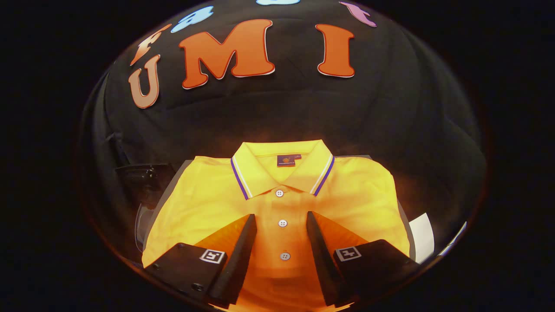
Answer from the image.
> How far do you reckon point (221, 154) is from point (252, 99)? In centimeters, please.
37.1 cm.
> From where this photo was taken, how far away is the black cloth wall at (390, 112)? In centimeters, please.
50.7 cm.
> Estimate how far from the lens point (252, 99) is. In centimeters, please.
50.3 cm.
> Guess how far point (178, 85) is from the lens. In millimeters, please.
388 mm.
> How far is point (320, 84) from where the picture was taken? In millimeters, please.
460 mm.
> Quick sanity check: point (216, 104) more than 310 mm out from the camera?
Yes.
